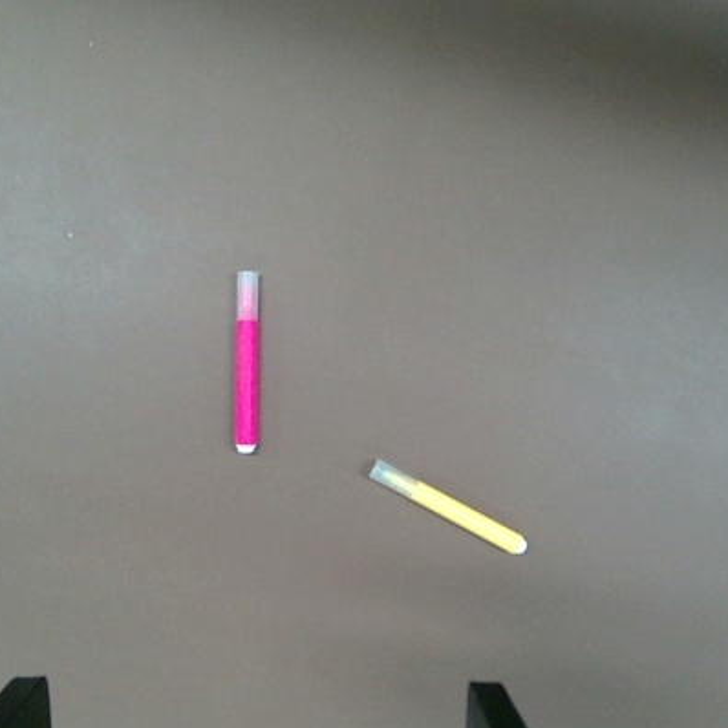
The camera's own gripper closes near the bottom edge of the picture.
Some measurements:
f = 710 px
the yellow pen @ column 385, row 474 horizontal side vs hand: Right
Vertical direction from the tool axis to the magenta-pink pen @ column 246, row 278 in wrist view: Up
